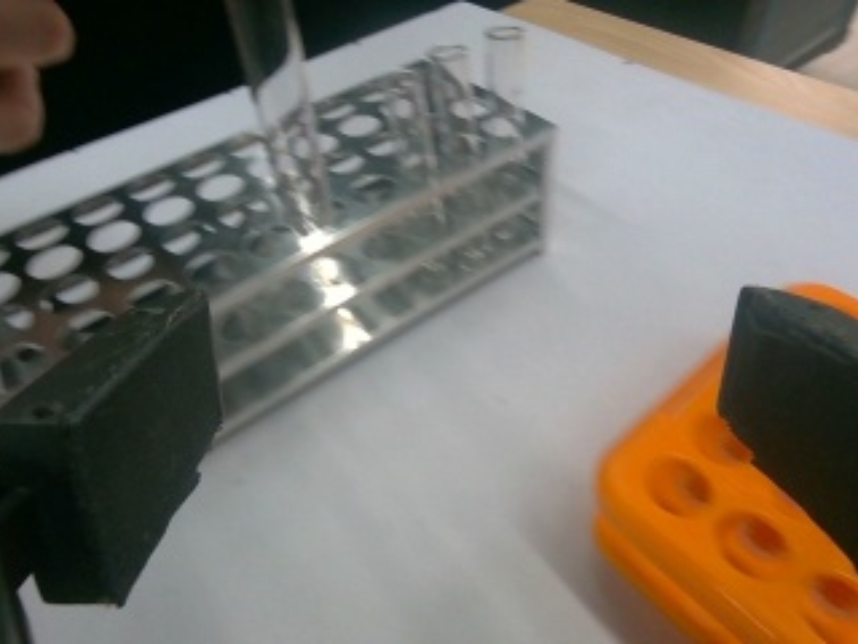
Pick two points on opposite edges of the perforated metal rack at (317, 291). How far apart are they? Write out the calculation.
True span ≈ 11.6 cm
Edge pixels: (209, 147), (307, 382)
Apparent span = √((307 − 209)² + (382 − 147)²) = 255 px
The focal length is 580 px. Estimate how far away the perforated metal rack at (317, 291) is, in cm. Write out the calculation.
Depth = focal length × true span ÷ apparent span = 580 × 11.6 ÷ 255 = 26.4 cm
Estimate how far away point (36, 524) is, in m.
0.063
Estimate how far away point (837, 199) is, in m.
0.312
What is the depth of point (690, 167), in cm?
34.4
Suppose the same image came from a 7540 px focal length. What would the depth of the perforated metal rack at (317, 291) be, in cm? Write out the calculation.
Depth = focal length × true span ÷ apparent span = 7540 × 11.6 ÷ 255 = 343.0 cm
